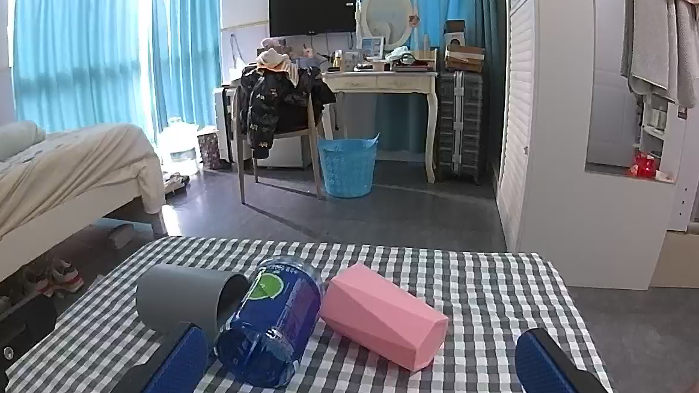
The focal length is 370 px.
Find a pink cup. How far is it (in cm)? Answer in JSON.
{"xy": [384, 319], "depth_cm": 28.4}
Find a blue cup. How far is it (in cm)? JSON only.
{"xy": [270, 328], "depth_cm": 25.7}
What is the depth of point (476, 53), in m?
2.040
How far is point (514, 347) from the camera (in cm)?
30.5
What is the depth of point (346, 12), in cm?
242.6
